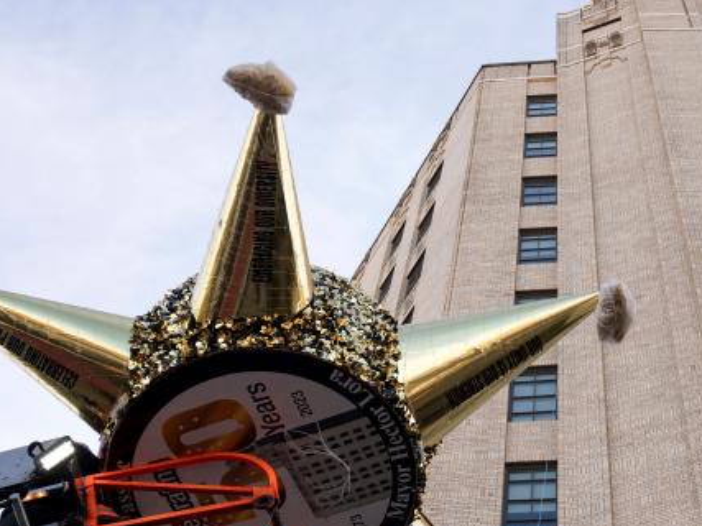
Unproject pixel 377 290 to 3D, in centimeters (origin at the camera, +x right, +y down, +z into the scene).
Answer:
(89, 92, 4553)

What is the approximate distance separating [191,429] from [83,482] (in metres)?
1.23

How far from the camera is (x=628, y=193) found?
119 feet

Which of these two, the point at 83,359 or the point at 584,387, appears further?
the point at 584,387

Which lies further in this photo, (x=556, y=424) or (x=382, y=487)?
(x=556, y=424)

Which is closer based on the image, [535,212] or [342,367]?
[342,367]

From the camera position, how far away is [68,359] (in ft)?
47.6

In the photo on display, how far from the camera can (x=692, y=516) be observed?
897 inches

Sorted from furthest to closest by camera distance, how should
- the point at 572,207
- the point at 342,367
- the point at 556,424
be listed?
the point at 572,207 → the point at 556,424 → the point at 342,367

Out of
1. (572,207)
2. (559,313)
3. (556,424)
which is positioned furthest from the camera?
(572,207)

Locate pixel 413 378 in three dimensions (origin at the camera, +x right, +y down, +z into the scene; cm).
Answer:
(65, 121, 1400)

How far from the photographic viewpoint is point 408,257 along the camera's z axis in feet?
138

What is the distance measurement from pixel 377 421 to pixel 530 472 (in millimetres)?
13738

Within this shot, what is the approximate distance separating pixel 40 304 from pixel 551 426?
14.9 metres

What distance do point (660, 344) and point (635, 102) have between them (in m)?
15.3

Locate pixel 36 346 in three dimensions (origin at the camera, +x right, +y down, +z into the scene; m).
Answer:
(-3.37, 0.90, 14.77)

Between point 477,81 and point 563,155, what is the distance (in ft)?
27.8

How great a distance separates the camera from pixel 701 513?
22783 millimetres

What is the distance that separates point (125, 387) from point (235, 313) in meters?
1.57

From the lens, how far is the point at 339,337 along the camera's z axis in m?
13.3

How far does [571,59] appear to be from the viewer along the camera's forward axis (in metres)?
48.4

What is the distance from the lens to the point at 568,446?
1049 inches

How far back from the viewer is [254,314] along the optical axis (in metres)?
13.2
